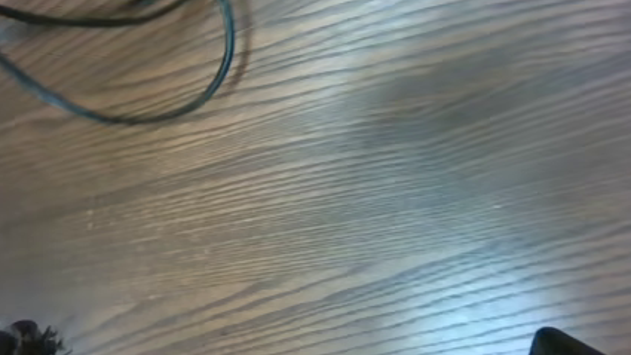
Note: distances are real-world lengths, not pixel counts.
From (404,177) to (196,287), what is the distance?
0.576ft

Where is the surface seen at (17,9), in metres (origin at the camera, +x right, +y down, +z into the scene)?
(-0.207, -0.116, 0.322)

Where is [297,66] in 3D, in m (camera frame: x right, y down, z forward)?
(-0.011, -0.067, 0.289)

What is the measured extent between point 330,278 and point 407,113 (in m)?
0.123

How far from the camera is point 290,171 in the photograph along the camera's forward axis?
311mm

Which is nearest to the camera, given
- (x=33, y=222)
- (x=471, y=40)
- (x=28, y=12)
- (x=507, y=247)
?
(x=471, y=40)

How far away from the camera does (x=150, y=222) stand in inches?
13.74

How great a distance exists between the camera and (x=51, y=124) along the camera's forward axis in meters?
0.344

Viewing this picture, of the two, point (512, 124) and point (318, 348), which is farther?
point (318, 348)

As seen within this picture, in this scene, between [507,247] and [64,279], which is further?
[64,279]

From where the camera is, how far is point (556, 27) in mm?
252

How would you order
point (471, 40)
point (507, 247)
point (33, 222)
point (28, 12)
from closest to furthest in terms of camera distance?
point (471, 40) → point (507, 247) → point (28, 12) → point (33, 222)

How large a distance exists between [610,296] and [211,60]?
0.913 feet

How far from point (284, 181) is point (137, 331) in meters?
0.188

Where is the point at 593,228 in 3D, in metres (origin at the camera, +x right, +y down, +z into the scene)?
(0.157, 0.029, 0.278)

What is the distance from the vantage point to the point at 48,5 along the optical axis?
316 millimetres

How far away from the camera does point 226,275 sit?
13.67 inches

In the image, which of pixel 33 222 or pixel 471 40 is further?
pixel 33 222

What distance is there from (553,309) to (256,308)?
19.5cm

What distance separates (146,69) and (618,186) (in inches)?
11.45

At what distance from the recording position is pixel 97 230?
1.192 feet

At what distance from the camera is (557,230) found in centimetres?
28.3

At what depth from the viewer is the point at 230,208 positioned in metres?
0.329
